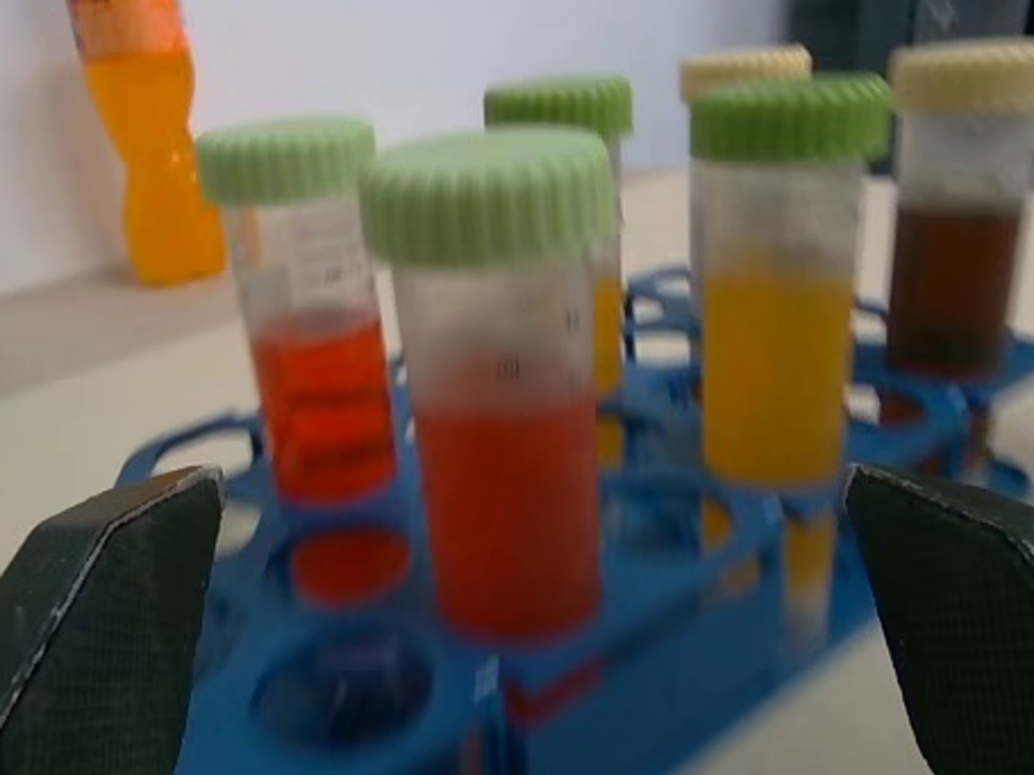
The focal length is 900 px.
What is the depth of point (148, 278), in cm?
54.9
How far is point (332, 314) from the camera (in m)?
0.185
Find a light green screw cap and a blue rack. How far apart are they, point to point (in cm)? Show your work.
Light green screw cap: pixel (826, 119), depth ≈ 14.8 cm
Blue rack: pixel (387, 769), depth ≈ 12.5 cm
Difference across the image ≈ 12.2 cm
Depth difference = 14.8 - 12.5 = 2.3 cm
Distance = √(difference across the image² + depth difference²) = √(12.2² + 2.3²) = 12.4 cm
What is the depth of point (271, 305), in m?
0.180
